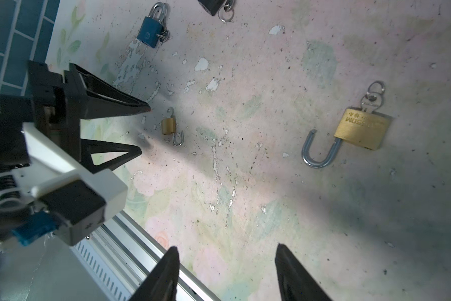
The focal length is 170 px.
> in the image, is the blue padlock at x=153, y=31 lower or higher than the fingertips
higher
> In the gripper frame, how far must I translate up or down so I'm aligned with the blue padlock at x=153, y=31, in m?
up 0.132 m
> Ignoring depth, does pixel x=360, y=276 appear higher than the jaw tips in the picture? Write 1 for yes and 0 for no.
0
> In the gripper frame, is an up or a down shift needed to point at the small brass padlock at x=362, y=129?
up
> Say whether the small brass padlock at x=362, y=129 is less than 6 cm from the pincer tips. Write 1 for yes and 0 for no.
0
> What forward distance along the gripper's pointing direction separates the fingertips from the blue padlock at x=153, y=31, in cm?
about 25.5 cm
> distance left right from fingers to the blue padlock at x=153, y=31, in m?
left 0.107 m
